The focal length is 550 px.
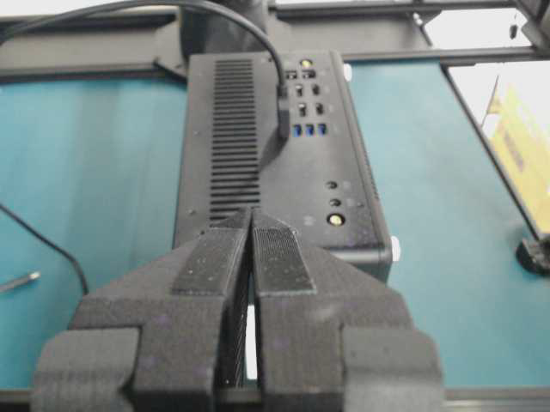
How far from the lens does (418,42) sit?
2.798 feet

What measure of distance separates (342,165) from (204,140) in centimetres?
9.3

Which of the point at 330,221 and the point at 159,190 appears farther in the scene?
the point at 159,190

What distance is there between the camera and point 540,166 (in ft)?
2.21

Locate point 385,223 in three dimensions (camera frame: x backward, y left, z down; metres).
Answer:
(-0.313, -0.069, 0.012)

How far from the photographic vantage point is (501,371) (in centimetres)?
46.1

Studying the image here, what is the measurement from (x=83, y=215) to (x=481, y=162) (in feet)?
1.52

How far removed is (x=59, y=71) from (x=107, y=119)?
132 mm

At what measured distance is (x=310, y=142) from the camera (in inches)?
14.24

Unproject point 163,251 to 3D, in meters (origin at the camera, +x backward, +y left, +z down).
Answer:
(-0.554, 0.103, 0.051)

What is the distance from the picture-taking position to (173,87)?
76.1 cm

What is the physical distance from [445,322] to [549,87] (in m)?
0.48

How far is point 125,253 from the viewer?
55.2 centimetres

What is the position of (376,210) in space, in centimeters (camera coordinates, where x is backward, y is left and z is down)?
(-31.8, -6.5, 0.5)

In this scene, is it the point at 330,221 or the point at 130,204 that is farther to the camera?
the point at 130,204

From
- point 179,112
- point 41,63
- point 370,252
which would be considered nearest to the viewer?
point 370,252

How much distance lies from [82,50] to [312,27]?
36.5cm

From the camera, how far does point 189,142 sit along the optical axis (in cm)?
36.3

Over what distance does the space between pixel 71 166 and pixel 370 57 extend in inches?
17.78

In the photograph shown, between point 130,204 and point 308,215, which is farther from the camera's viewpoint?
point 130,204

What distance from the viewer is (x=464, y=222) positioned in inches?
22.92

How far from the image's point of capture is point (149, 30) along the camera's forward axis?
0.88m

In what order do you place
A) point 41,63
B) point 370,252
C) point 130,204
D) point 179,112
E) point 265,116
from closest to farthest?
point 370,252 < point 265,116 < point 130,204 < point 179,112 < point 41,63
